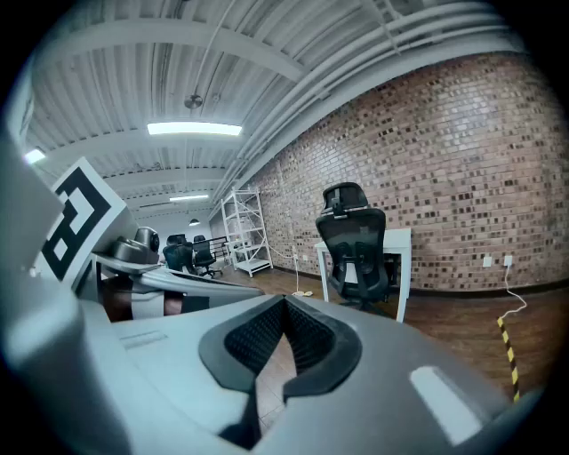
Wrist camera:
Pixel (304, 135) has a depth from the camera of 1.81 m.
Pixel (229, 115) has a depth from the camera of 1.73 m.
Pixel (195, 168) has a depth from the camera of 3.00 m.
Pixel (295, 268) has a depth from the camera of 2.53 m.
Pixel (273, 205) has a depth from the camera of 2.72 m.
